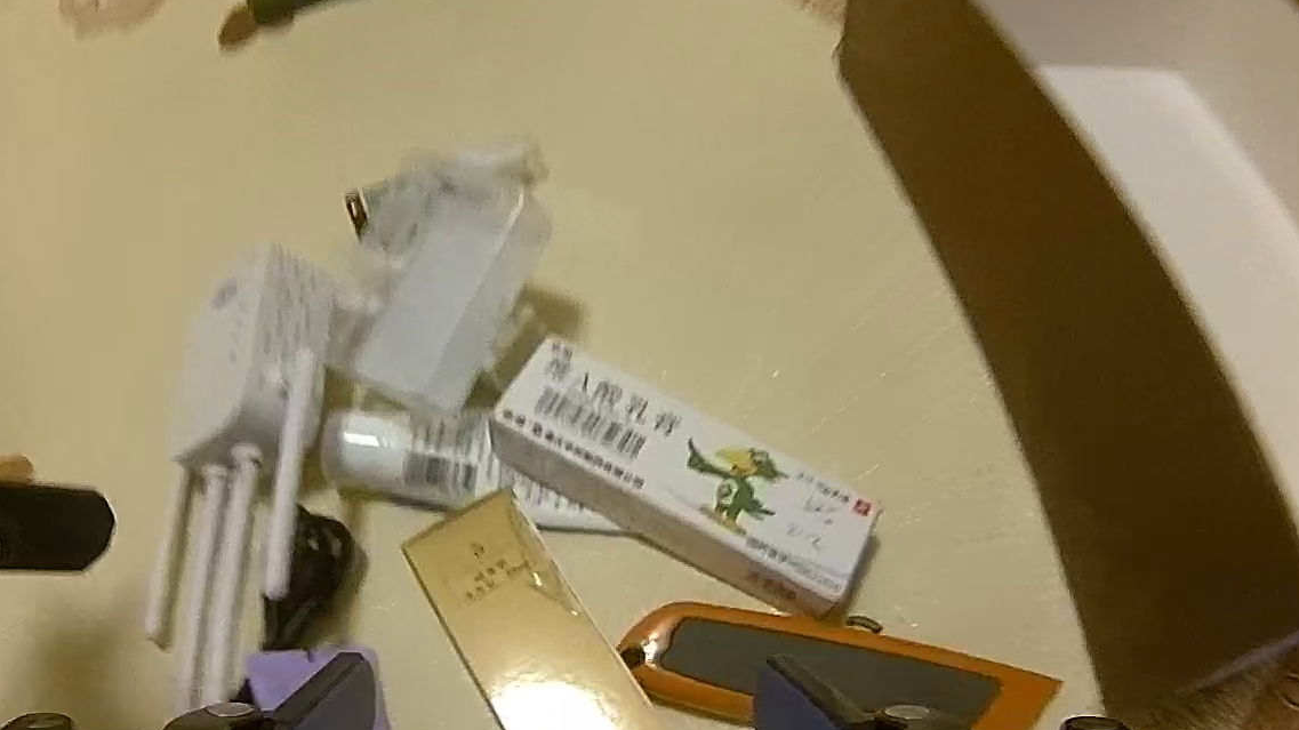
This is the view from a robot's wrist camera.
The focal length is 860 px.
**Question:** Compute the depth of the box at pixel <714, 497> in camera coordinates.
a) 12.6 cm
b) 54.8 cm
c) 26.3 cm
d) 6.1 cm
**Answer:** c

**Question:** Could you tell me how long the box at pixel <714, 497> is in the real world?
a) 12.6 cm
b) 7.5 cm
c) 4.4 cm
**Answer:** a

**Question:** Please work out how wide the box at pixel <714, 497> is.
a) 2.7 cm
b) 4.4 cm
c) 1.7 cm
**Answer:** b

